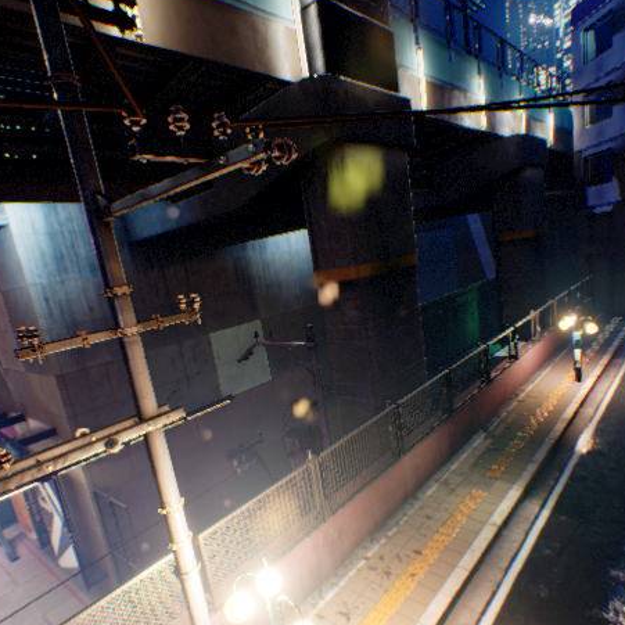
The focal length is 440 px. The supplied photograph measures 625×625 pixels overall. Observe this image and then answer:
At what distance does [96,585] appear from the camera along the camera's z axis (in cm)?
1691

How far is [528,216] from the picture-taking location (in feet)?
69.6

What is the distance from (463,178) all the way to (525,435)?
14332 mm

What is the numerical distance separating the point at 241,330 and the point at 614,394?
14501 mm

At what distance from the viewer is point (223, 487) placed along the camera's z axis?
1915 centimetres

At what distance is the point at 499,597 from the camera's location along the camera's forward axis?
660 cm

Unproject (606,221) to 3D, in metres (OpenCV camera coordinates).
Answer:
(15.47, -4.65, 23.95)

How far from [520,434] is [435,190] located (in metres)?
14.7

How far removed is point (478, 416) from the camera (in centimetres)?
1241

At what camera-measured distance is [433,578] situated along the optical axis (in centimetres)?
695

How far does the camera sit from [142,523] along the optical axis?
16.2 metres

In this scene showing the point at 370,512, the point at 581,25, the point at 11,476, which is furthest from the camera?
the point at 581,25

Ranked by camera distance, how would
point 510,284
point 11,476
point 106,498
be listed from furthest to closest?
1. point 510,284
2. point 106,498
3. point 11,476

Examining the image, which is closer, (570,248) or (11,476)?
(11,476)

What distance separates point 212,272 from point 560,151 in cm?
2283

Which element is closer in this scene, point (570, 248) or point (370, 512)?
point (370, 512)

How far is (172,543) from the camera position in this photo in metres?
4.52

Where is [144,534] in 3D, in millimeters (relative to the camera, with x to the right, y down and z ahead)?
(-6474, 8617, 16306)

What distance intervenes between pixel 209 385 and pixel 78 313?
19.8ft

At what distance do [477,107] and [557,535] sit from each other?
25.0 feet

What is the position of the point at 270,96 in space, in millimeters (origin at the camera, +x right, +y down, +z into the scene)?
(-1042, -5353, 11841)

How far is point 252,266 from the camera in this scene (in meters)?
21.1

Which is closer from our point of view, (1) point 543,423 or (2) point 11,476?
(2) point 11,476
